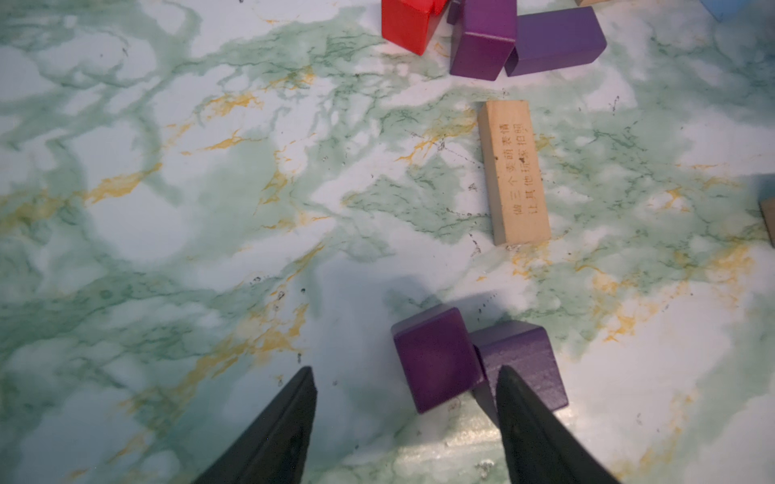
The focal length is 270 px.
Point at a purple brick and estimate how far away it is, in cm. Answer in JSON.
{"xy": [485, 26], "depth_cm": 14.3}
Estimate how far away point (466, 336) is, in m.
0.112
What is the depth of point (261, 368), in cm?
13.1
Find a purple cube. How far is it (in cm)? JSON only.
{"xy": [437, 353], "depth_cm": 10.9}
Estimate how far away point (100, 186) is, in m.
0.139
